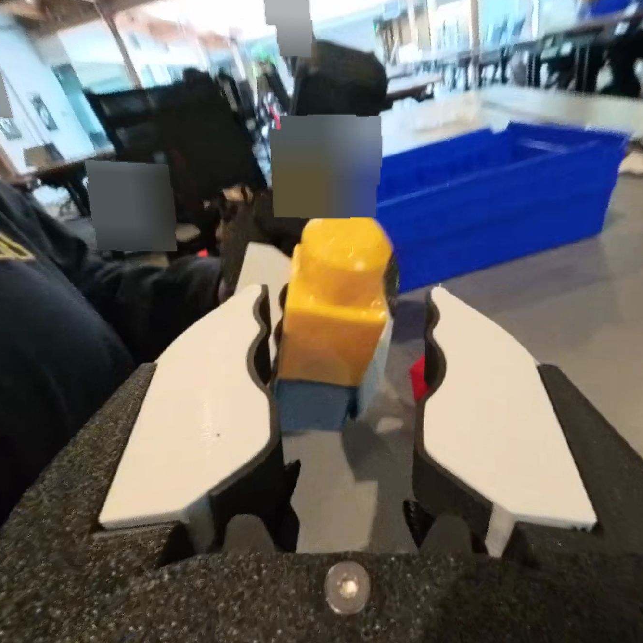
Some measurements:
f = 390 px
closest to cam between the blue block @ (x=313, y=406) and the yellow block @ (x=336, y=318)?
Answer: the yellow block
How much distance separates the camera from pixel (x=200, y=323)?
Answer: 10.7 cm
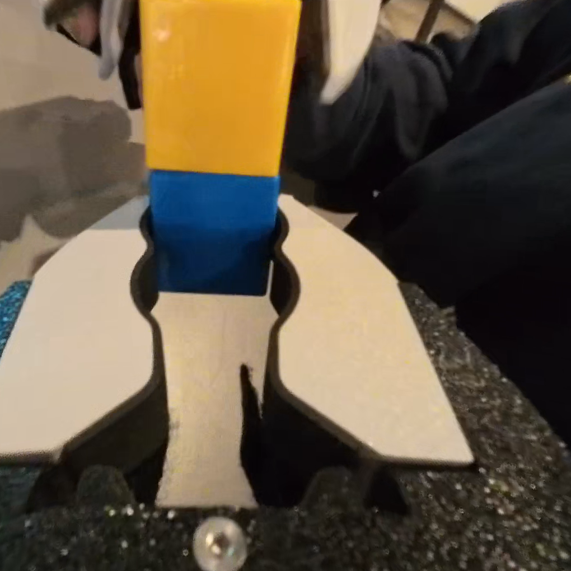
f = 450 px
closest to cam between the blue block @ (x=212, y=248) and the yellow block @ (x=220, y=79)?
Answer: the yellow block
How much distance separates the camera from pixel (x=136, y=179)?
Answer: 25.1 cm
